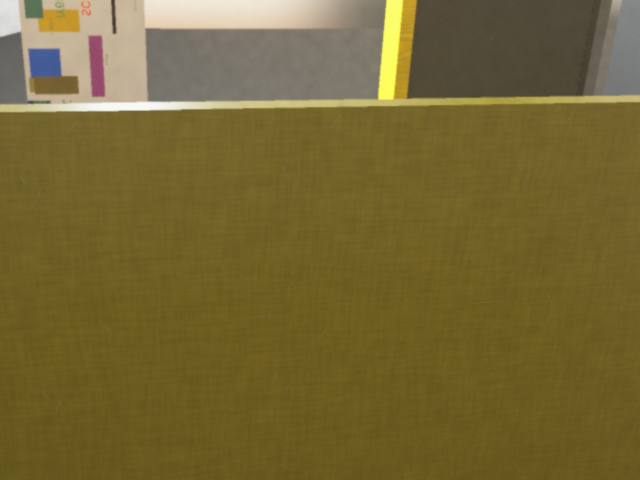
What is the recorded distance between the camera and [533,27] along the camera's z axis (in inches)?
50.60

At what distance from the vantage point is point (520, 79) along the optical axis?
132.2 cm

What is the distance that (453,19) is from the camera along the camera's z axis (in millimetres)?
1325

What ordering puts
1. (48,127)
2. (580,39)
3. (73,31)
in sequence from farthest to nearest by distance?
(73,31) > (580,39) > (48,127)

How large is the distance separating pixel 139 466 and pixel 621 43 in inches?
83.45

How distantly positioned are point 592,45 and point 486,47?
147 millimetres

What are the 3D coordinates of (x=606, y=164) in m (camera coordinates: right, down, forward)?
(0.304, -0.080, 0.979)

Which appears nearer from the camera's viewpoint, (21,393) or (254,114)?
(254,114)

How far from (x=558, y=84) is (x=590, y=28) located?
0.09 meters

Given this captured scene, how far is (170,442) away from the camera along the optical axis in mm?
1033

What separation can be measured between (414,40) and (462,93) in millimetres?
106

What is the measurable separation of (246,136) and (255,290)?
172mm

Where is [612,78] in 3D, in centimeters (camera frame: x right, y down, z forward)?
(86.4, -47.7, 272.8)

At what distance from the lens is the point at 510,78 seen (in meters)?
1.33

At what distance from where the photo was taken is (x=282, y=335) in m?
1.00

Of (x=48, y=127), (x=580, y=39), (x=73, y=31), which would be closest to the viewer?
(x=48, y=127)

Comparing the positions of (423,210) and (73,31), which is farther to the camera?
(73,31)

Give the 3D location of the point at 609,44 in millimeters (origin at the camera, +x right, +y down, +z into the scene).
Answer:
(1906, -1287, 6077)

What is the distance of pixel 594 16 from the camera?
1.25 metres

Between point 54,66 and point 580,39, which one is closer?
point 580,39

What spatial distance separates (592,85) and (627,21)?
1.38 meters

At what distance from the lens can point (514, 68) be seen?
4.328 ft

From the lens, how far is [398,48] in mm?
2930
